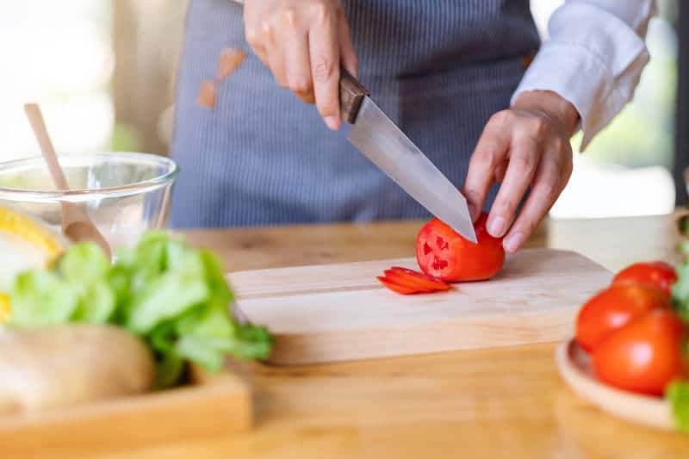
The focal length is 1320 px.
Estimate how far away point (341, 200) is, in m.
1.687
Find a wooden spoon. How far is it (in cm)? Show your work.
Position in the image: (69, 210)
Endpoints: (27, 103), (108, 257)
Span in the image = sqrt((108 - 27)^2 + (257 - 103)^2) = 174 px
Actual span: about 16.6 cm
Depth = focal length * actual span / span in the image = 1320 * 16.6 / 174 = 125.9 cm
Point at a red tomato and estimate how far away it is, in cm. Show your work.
Position in the image: (615, 311)
Endpoints: (576, 331), (659, 288)
Span in the image = sqrt((659 - 576)^2 + (331 - 288)^2) = 93 px
Actual span: about 7.4 cm
Depth = focal length * actual span / span in the image = 1320 * 7.4 / 93 = 105.0 cm
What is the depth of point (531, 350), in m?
1.188
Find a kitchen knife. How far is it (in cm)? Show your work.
Position in the image: (400, 157)
Endpoints: (339, 84), (475, 241)
Span in the image = sqrt((475 - 339)^2 + (241 - 84)^2) = 208 px
Actual span: about 20.9 cm
Depth = focal length * actual span / span in the image = 1320 * 20.9 / 208 = 132.6 cm
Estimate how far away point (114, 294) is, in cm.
101.0
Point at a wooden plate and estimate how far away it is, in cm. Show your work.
Position in the image: (607, 393)
Endpoints: (555, 356), (673, 430)
Span in the image = sqrt((673 - 555)^2 + (430 - 356)^2) = 139 px
Actual span: about 10.6 cm
Depth = focal length * actual span / span in the image = 1320 * 10.6 / 139 = 100.7 cm
